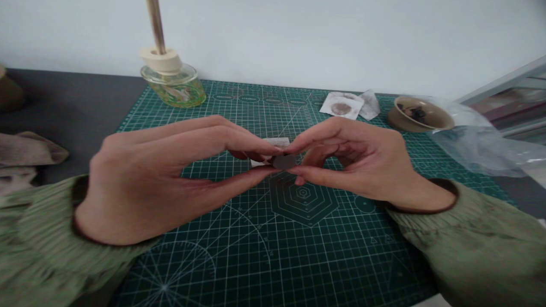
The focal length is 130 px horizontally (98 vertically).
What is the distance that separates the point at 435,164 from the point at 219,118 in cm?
35.4

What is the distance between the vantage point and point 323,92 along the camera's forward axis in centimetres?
31.5

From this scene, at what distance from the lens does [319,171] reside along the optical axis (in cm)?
11.6

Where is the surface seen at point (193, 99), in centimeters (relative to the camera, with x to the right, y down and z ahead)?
(-12.8, -11.5, 21.4)

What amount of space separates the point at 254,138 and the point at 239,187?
53 mm

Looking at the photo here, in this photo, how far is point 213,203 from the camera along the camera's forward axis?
0.094 metres

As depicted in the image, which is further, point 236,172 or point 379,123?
point 379,123

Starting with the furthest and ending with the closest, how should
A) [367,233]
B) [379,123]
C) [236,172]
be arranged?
[379,123], [367,233], [236,172]

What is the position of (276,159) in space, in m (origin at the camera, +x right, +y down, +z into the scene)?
(0.003, 0.007, 0.111)

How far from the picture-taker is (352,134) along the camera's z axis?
102mm

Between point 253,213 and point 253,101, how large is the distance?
0.249m

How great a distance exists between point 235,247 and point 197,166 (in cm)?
11.6

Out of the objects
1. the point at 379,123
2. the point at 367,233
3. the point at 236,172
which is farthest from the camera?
the point at 379,123

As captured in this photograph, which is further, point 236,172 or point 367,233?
point 367,233

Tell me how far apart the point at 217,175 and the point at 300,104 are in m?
0.251

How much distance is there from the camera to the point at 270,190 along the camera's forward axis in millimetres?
169

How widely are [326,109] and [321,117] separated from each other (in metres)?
0.026

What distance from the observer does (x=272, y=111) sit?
25.1cm

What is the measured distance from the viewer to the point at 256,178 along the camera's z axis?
109 mm

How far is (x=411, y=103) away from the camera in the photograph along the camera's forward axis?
267 mm

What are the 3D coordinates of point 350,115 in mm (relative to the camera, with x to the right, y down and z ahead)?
(152, -99, 266)

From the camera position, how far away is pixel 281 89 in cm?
29.5
